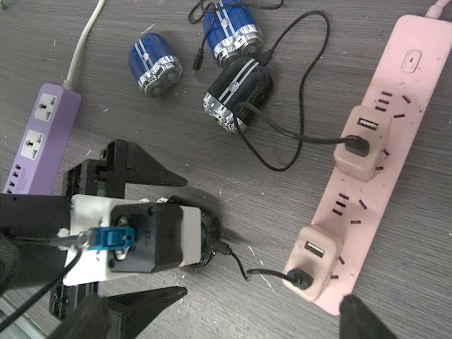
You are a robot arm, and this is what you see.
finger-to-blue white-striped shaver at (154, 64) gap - 29.9 cm
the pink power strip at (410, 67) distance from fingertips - 22.8 cm
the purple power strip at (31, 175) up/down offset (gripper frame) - 13.0 cm down
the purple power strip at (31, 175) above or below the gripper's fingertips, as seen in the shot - above
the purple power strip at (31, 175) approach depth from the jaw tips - 26.3 cm
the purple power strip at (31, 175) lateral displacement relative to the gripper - 26.0 cm left
